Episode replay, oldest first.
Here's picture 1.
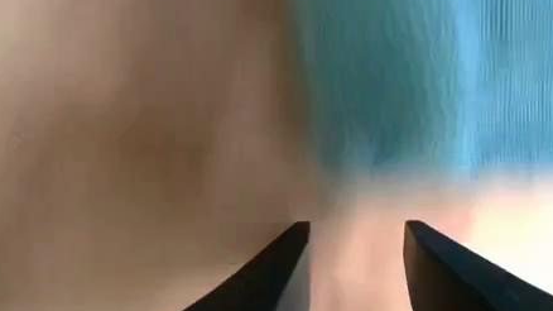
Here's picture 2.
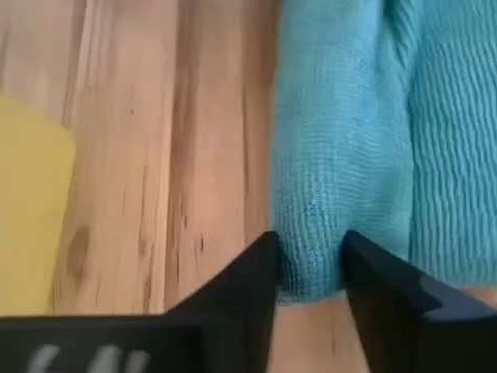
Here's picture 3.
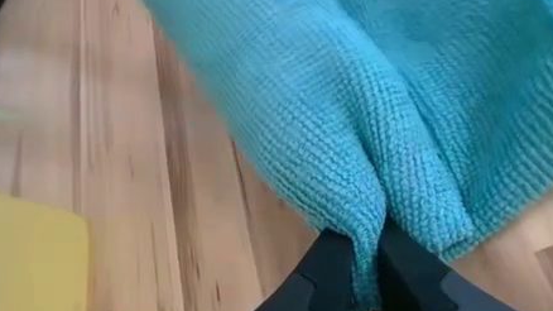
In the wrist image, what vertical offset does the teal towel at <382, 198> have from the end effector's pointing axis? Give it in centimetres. Up 1.2 centimetres
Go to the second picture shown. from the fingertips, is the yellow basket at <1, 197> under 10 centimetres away No
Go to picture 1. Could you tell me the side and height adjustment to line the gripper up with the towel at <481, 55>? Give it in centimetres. Right 4.1 centimetres and up 4.3 centimetres
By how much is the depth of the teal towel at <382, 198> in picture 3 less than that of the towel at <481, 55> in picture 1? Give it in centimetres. 3.1 centimetres
